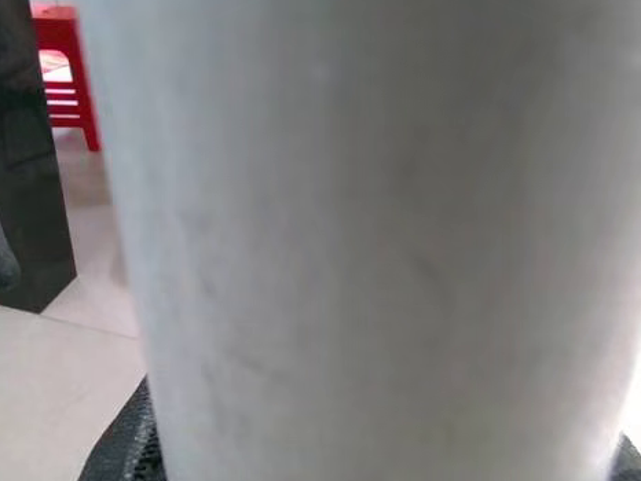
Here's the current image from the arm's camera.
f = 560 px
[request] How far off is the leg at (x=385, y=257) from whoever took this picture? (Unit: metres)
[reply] 0.045 metres, roughly.
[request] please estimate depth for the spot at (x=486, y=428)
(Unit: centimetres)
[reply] 5.0 centimetres, roughly.
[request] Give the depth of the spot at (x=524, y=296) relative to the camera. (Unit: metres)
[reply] Maybe 0.046 metres.
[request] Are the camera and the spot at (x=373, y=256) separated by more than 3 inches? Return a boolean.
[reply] False
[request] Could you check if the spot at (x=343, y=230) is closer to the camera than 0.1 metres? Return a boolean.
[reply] True
